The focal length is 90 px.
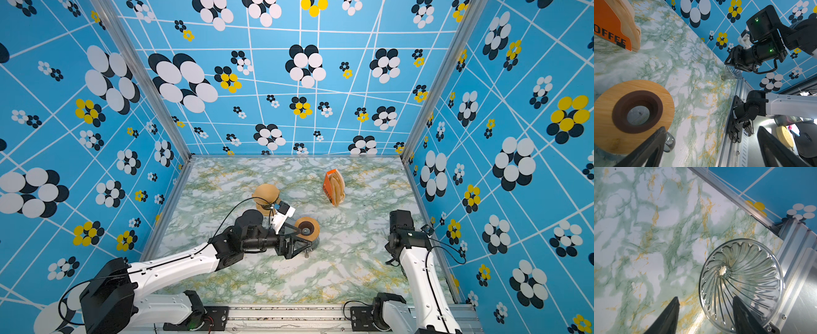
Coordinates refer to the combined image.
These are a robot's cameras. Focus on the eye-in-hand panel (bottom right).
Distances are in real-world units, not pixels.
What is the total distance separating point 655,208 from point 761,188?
8.93 inches

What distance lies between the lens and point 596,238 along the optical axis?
0.560ft

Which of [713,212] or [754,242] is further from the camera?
[713,212]

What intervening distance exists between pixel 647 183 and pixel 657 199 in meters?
0.035

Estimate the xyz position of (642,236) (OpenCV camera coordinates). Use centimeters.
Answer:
(-12.0, -2.6, 17.9)

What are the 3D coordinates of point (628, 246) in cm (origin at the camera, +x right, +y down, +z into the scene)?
(-14.4, -0.7, 17.7)

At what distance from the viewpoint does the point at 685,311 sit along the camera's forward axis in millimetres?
188

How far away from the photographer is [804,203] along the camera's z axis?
179 mm

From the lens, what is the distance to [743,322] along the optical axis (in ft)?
0.224

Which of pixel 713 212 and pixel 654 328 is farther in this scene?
pixel 713 212

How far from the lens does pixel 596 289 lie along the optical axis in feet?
0.560

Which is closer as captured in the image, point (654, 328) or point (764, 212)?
point (654, 328)

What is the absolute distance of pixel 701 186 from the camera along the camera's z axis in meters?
0.193

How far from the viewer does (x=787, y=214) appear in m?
0.216

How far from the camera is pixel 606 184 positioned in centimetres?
17.3

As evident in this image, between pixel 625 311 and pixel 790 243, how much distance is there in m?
0.366

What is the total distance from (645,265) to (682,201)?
0.460 ft
